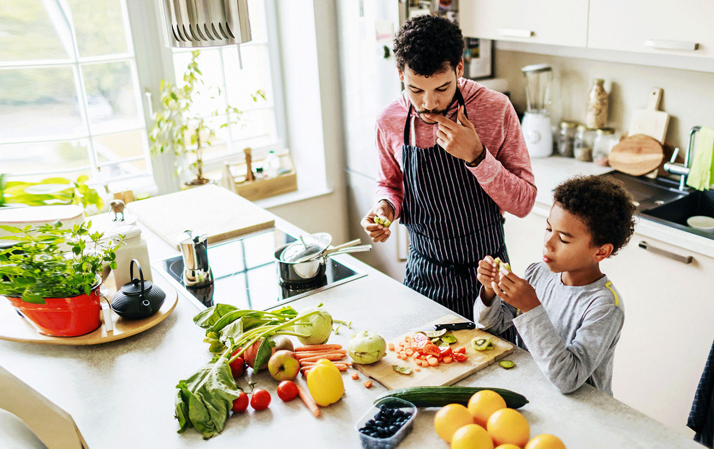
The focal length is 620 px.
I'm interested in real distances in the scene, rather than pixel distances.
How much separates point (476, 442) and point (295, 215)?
2456 mm

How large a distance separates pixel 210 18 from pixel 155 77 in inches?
72.6

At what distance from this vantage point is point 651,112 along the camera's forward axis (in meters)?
2.64

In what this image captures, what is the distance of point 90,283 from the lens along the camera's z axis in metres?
1.56

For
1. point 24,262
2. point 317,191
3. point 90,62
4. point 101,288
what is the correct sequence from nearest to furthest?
point 24,262, point 101,288, point 90,62, point 317,191

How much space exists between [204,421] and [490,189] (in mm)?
910

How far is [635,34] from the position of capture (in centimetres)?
226

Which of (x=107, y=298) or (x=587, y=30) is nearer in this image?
(x=107, y=298)

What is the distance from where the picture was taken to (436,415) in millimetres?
1209

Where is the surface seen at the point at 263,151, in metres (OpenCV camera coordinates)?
(-0.54, -0.42, 3.57)

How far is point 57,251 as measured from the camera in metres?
1.58

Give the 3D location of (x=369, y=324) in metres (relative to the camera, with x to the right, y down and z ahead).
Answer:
(0.03, 0.26, 1.63)

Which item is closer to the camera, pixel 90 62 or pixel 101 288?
pixel 101 288

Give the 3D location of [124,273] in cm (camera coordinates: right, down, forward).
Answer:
(-67, 14, 180)

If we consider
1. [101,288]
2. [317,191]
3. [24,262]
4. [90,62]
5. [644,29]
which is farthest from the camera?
[317,191]

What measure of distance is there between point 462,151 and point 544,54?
1703 millimetres

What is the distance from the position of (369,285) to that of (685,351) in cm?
123

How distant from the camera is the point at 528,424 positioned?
46.8 inches

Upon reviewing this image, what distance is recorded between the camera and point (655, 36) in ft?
7.22

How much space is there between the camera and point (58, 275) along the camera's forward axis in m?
1.54

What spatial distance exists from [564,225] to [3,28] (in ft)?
8.41

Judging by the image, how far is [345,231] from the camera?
12.1 feet

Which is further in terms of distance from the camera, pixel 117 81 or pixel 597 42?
pixel 117 81
